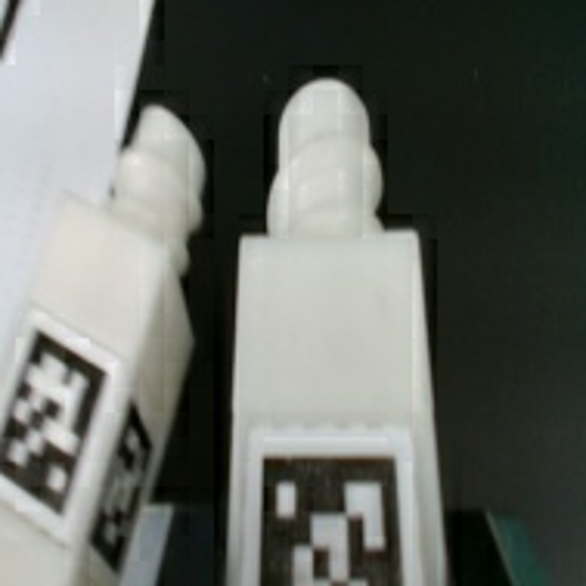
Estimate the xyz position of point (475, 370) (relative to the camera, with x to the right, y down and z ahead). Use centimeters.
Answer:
(5.5, 1.3, 14.7)

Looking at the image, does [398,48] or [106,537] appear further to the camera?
[398,48]

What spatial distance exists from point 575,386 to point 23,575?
147 mm

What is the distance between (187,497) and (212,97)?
0.268 feet

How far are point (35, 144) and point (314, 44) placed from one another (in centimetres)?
10.1

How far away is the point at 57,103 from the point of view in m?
0.175

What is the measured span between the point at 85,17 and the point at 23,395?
0.105m

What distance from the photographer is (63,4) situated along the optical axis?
0.188m

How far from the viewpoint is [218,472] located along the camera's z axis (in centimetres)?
13.8

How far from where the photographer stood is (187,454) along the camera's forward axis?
0.140m

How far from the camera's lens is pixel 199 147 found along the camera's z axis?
17.0cm

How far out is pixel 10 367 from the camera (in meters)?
0.115

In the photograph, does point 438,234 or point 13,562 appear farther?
point 438,234

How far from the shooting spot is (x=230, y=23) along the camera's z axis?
0.186 meters

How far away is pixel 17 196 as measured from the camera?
0.538ft

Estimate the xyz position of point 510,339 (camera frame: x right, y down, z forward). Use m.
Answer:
(0.066, 0.008, 0.149)

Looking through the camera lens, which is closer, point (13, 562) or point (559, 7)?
point (13, 562)

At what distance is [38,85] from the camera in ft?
0.582

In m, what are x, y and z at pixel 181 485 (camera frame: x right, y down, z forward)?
(-0.031, 0.030, 0.137)

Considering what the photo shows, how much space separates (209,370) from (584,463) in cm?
10.8
